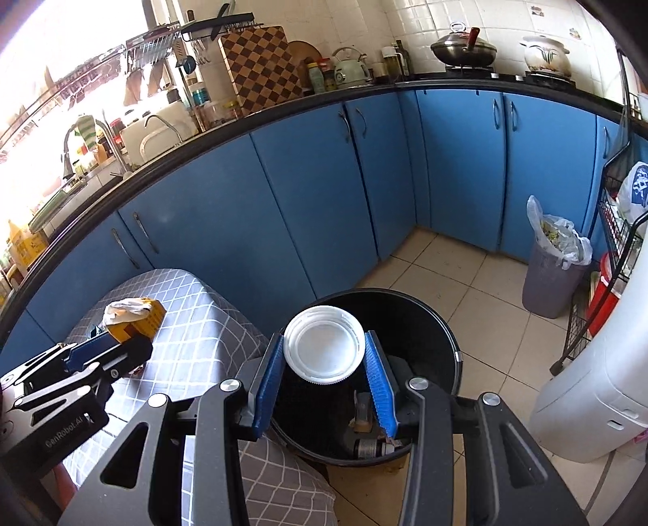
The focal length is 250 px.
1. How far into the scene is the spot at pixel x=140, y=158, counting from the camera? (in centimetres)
It's about 68.2 centimetres away.
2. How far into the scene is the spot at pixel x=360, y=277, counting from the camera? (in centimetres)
It's about 106.9 centimetres away.
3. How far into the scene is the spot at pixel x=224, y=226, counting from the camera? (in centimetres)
It's about 59.7 centimetres away.
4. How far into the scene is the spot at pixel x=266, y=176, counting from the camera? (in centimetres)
It's about 62.8 centimetres away.
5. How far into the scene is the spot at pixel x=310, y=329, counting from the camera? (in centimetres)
It's about 13.0 centimetres away.
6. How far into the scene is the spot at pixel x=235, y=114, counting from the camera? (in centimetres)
It's about 86.6 centimetres away.
